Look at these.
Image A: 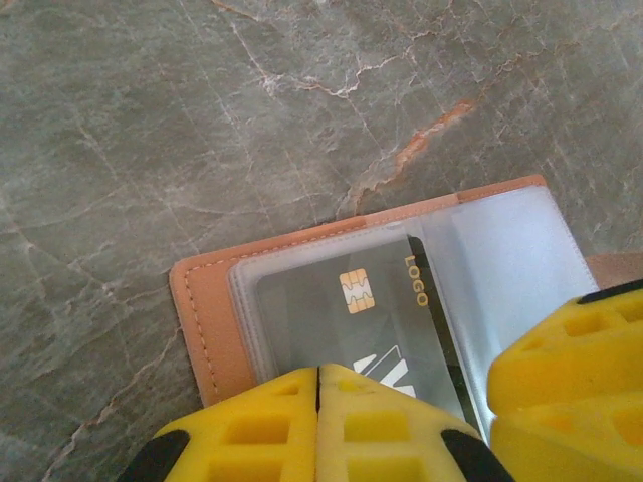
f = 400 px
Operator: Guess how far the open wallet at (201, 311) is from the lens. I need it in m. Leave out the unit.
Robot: 0.094
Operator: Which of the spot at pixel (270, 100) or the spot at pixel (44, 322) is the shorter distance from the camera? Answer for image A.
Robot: spot at pixel (44, 322)
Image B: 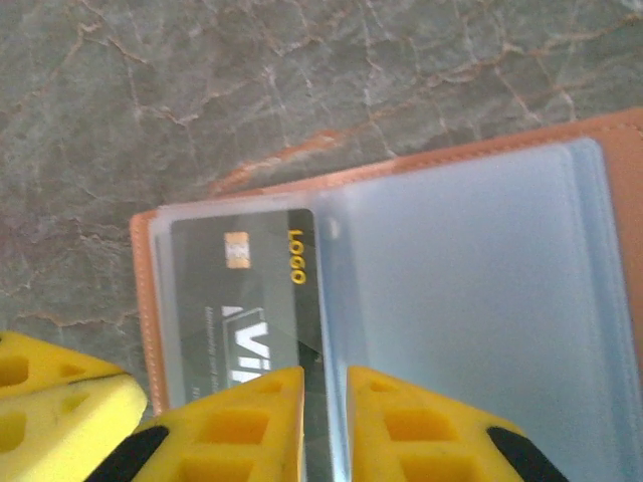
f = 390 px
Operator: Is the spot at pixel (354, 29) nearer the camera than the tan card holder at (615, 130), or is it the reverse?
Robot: tan card holder at (615, 130)
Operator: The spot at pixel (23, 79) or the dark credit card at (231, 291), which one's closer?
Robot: dark credit card at (231, 291)
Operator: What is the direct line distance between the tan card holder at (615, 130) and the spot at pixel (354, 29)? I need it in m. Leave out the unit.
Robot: 0.073
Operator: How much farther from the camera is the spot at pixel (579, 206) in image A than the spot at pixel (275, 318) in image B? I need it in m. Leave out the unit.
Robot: 0.075
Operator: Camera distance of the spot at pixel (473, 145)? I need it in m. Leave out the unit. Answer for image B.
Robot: 0.101
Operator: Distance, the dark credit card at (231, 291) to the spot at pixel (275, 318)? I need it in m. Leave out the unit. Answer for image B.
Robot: 0.017
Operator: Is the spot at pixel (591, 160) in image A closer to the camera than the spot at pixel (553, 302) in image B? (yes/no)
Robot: no
